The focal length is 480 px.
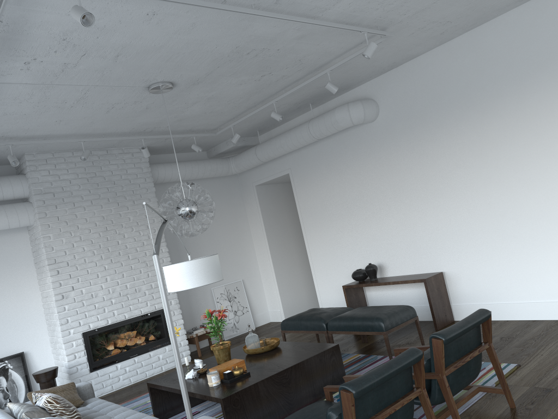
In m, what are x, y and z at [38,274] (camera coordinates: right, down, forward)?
(-3.19, 0.87, 6.43)

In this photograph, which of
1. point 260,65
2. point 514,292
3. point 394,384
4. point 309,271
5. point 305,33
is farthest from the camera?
point 309,271

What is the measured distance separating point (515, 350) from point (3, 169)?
21.2 ft

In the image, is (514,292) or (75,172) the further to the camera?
(75,172)

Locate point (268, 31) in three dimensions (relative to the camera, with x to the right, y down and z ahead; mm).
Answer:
(-87, -1528, 4149)

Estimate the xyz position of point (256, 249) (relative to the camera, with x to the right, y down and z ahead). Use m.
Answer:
(-0.41, 0.72, 8.80)

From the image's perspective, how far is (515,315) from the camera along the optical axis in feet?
17.6

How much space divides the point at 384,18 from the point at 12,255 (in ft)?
17.7

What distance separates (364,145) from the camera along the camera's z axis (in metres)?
6.63

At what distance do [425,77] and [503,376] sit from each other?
368 centimetres

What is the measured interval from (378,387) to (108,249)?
16.0 feet

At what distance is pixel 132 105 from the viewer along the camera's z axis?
206 inches

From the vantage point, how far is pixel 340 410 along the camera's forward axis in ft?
8.42

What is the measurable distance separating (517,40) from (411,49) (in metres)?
1.08

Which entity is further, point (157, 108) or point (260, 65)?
point (157, 108)

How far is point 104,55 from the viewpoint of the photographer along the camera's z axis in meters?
3.90

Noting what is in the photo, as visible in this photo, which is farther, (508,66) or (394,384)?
(508,66)

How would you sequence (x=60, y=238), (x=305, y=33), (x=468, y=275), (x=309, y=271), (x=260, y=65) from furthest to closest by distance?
(x=309, y=271), (x=60, y=238), (x=468, y=275), (x=260, y=65), (x=305, y=33)

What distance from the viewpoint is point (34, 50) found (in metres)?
3.56

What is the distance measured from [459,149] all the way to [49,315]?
5.52 metres

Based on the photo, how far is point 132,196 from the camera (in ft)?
22.6

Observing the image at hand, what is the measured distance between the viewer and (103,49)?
12.5 feet

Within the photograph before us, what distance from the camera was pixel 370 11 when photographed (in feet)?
13.8
